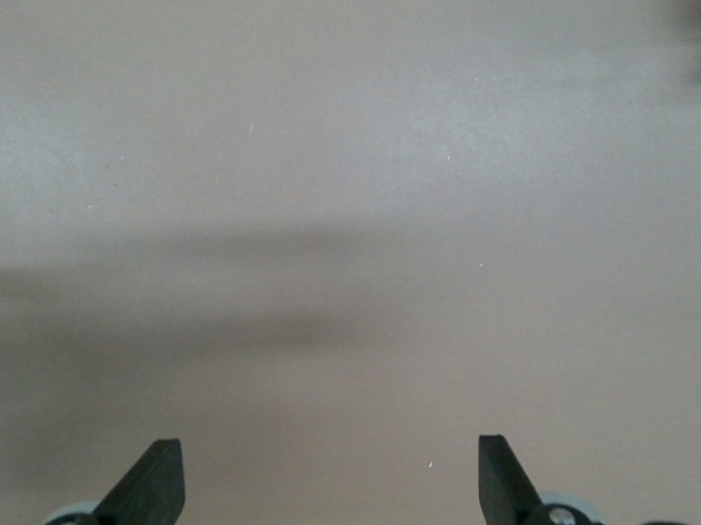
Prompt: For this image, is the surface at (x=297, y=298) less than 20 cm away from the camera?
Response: No.

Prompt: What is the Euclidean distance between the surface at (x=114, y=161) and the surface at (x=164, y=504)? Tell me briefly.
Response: The 3D distance between the surface at (x=114, y=161) and the surface at (x=164, y=504) comes to 44.4 cm.

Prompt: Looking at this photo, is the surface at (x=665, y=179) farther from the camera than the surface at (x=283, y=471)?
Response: No.

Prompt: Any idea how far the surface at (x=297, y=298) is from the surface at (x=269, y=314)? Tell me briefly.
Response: The distance from the surface at (x=297, y=298) to the surface at (x=269, y=314) is 3.5 cm.

